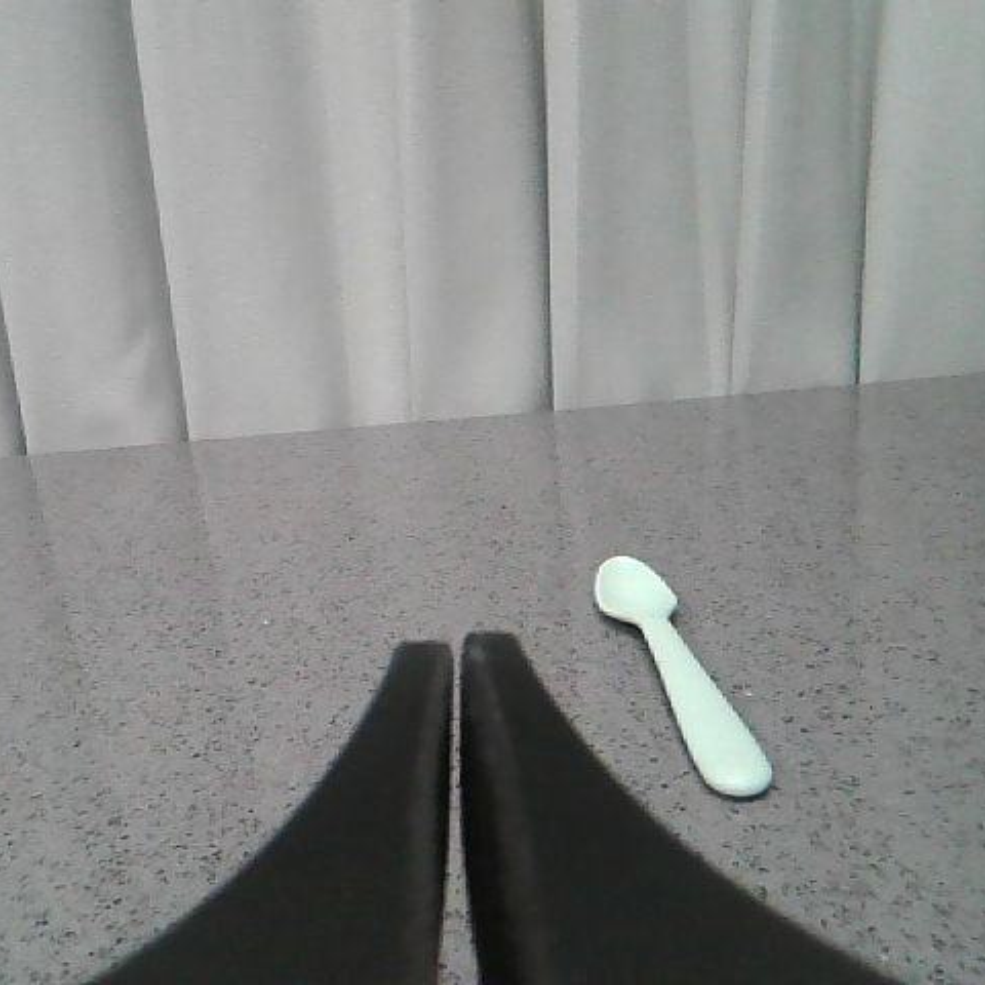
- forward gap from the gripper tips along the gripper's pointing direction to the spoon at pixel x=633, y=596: 0.27 m
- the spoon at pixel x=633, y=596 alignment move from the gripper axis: right by 0.08 m, then down by 0.14 m
